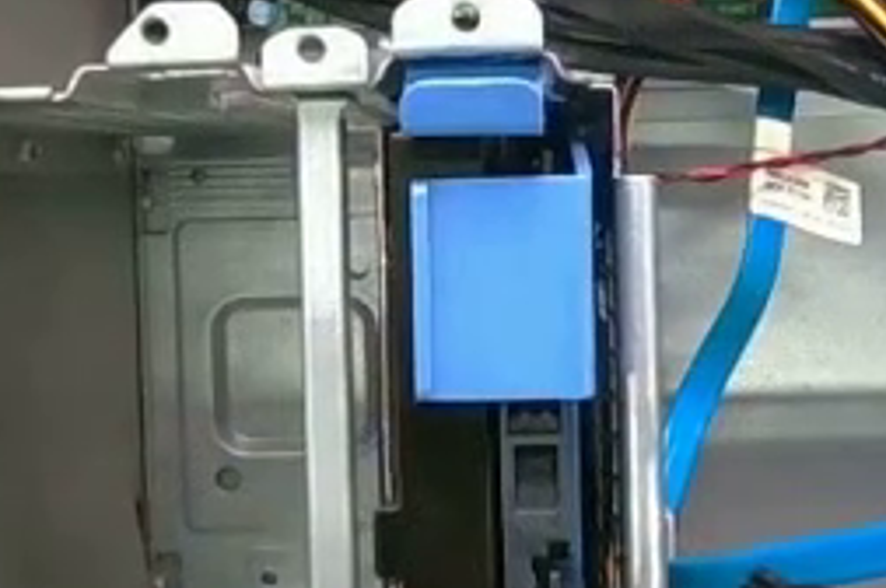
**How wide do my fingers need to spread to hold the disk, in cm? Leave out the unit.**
2.1

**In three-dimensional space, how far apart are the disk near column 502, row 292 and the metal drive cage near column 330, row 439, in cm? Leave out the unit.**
2.7

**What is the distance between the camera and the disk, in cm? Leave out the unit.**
16.2

